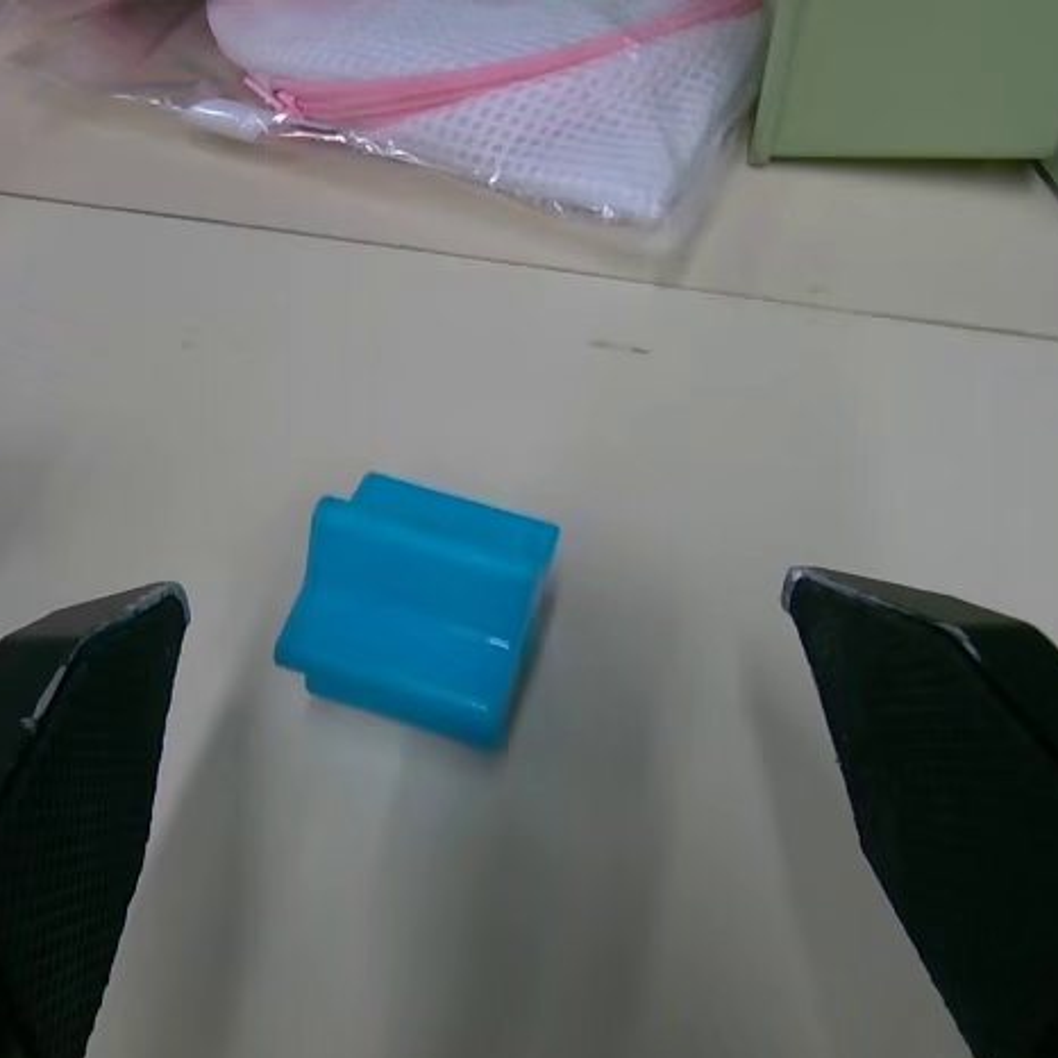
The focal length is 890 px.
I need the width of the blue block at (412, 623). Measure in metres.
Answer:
0.031 metres or so.
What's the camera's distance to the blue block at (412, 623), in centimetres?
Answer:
11.9 centimetres or so.
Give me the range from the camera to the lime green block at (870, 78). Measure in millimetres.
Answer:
I'd say 193 millimetres.
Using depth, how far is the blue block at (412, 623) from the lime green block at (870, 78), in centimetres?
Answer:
That's roughly 16.9 centimetres.
